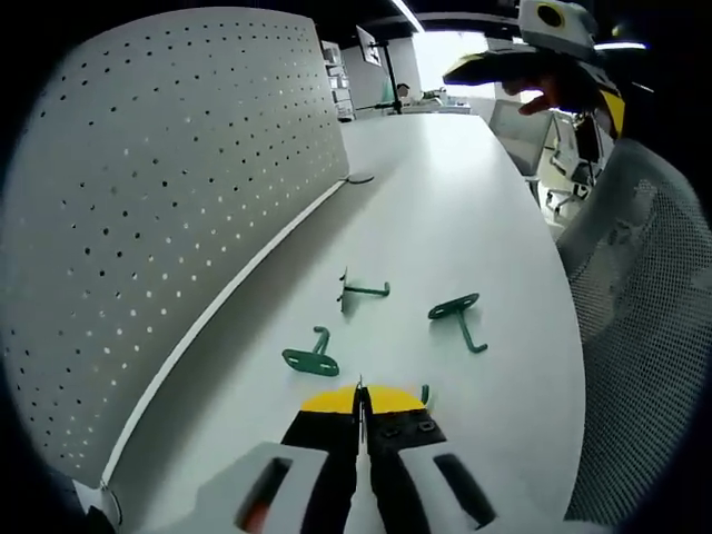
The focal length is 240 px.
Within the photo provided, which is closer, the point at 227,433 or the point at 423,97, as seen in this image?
the point at 227,433

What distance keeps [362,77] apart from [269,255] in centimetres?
584.9

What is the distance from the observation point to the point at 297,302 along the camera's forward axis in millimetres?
228

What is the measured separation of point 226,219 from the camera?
23.7 cm

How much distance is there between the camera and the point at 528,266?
7.90 inches

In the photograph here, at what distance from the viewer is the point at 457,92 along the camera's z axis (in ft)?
12.308

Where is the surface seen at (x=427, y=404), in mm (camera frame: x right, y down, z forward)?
(45, 85, 135)

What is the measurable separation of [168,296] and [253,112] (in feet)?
0.786

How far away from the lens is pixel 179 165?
0.165m

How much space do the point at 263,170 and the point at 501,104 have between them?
138.6 cm

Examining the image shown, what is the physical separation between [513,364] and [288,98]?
0.415 m

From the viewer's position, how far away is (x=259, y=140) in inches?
9.83

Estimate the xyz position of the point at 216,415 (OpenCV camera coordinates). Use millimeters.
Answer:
(-119, 116, 144)

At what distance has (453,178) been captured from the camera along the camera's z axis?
386mm

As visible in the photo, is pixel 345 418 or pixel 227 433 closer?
pixel 345 418

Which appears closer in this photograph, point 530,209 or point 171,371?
point 171,371

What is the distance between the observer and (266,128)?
0.252 m

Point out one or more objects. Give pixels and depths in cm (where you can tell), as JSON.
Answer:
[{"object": "green hook", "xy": [423, 395]}, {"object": "mesh chair", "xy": [645, 289]}, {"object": "oval base plate", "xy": [312, 358], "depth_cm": 15.6}, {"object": "perforated panel", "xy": [167, 190], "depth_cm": 16.1}, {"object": "white tabletop", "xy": [466, 200], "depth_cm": 31.8}]
